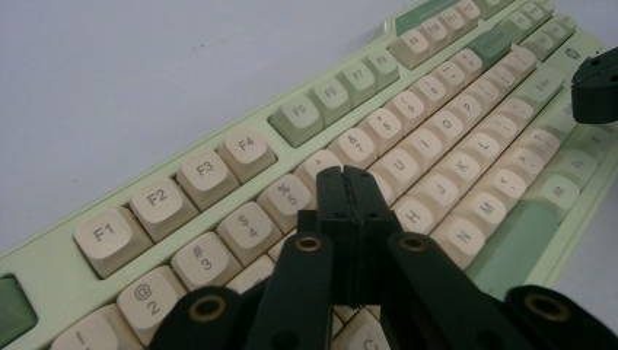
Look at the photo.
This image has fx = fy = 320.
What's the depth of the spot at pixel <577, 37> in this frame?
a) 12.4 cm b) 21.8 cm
b
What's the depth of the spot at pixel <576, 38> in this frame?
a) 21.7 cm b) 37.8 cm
a
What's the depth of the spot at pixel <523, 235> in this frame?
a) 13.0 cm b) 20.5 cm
a
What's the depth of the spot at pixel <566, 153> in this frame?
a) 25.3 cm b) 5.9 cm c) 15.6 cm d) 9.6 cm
c
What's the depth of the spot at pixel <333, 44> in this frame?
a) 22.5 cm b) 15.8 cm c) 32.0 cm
a
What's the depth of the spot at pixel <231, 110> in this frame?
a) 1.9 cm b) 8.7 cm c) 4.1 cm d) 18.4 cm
d
